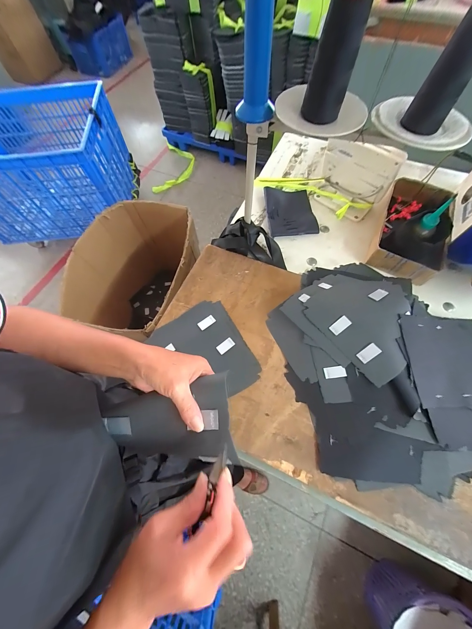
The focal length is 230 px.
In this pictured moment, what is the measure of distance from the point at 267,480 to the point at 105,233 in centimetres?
131.0

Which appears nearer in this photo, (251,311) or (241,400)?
(241,400)

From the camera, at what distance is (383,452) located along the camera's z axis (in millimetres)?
385

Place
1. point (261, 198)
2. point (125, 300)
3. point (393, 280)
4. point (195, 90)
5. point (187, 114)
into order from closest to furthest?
point (393, 280)
point (261, 198)
point (125, 300)
point (195, 90)
point (187, 114)

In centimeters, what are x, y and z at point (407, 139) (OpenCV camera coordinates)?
(21.7, -22.2, 28.8)

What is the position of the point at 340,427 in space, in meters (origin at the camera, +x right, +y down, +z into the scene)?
(0.185, 0.200, 0.403)

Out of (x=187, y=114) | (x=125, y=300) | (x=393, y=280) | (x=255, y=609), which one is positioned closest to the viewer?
(x=393, y=280)

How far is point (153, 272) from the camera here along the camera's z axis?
1313 millimetres

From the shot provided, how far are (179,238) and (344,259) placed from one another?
2.655 ft

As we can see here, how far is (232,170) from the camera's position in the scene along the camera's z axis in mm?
2093

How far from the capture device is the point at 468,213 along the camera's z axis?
496 mm

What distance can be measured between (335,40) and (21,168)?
172.0 cm

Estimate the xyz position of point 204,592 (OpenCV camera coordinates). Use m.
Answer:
(-0.023, 0.203, 0.166)

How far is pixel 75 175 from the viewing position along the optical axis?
51.60 inches

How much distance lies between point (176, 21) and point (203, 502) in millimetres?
2921

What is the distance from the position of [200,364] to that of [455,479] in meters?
0.486

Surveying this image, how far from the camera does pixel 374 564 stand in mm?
931

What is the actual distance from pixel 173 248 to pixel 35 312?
967mm

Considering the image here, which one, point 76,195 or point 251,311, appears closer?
point 251,311

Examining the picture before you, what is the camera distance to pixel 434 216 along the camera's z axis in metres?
0.453

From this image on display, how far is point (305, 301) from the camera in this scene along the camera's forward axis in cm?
45.9

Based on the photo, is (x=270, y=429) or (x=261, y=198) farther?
(x=261, y=198)

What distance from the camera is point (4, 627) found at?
12.7 centimetres
